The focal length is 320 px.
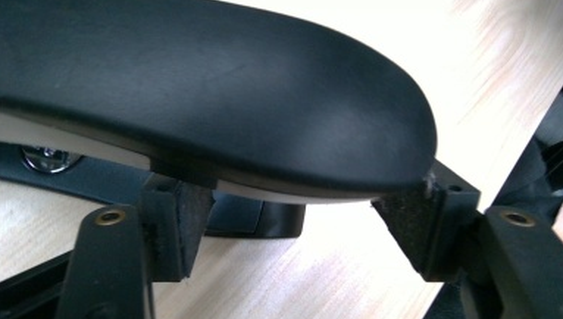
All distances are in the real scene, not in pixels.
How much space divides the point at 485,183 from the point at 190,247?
0.194 meters

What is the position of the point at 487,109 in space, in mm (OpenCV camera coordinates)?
(139, -34, 219)

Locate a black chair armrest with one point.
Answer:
(183,87)

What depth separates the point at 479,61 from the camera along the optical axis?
22.7 centimetres

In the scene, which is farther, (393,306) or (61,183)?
(393,306)

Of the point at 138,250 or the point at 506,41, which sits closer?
the point at 138,250

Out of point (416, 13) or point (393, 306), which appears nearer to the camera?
point (393, 306)

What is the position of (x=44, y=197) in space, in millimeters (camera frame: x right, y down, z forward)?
(-95, 15, 125)

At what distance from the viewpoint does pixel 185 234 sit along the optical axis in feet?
0.265

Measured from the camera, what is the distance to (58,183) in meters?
0.124

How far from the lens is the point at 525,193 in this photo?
23.1 centimetres

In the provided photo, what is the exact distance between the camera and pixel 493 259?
0.066 metres

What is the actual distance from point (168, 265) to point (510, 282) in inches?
2.86

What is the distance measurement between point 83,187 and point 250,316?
90 millimetres

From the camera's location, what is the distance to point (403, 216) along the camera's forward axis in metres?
0.091

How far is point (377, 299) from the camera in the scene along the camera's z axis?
0.162 meters

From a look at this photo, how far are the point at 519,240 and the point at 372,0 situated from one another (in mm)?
184

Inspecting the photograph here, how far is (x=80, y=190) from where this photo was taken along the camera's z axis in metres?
0.126
